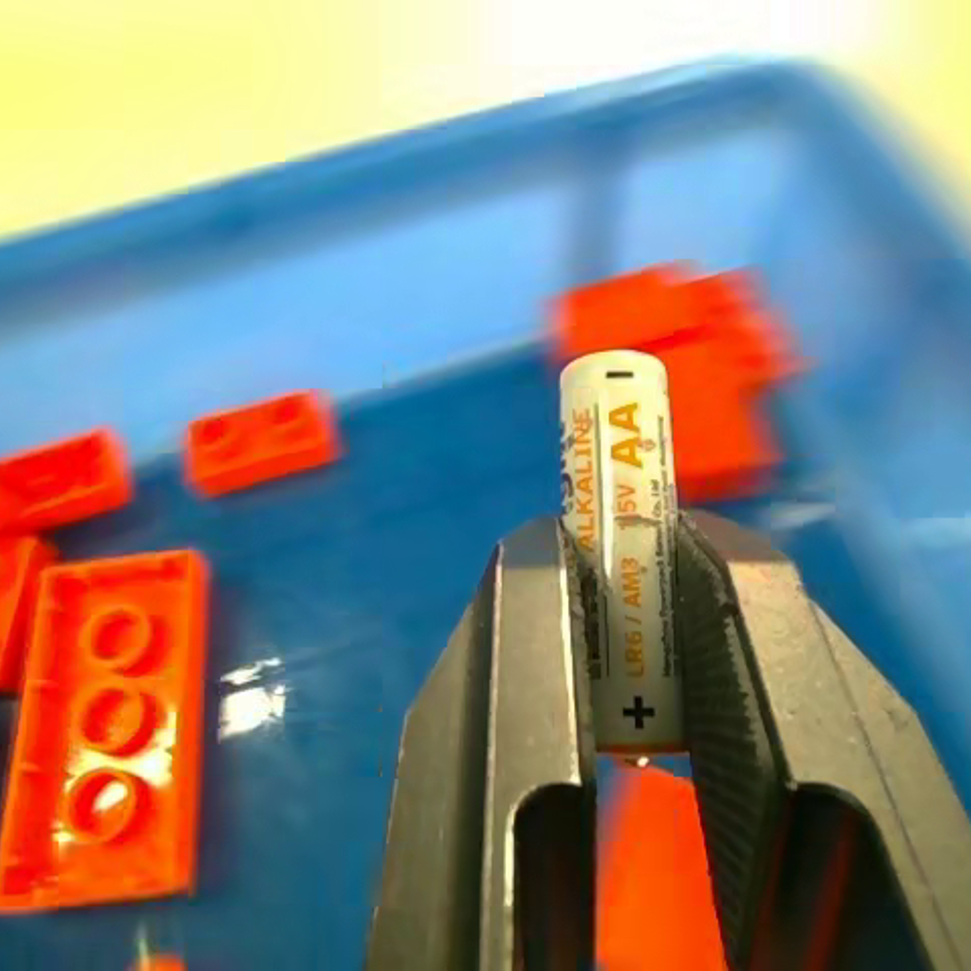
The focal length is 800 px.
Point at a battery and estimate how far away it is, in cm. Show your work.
Pixel: (618, 446)
Opposite edges: (614, 353), (627, 753)
Span in pixels = sqrt((627 - 614)^2 + (753 - 353)^2) = 400 px
Actual span: about 4.9 cm
Depth = focal length * actual span / span in pixels = 800 * 4.9 / 400 = 9.8 cm
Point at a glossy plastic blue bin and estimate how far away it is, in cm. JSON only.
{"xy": [104, 314], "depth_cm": 15.6}
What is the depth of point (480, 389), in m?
0.18
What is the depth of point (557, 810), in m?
0.06
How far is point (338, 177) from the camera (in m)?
0.15
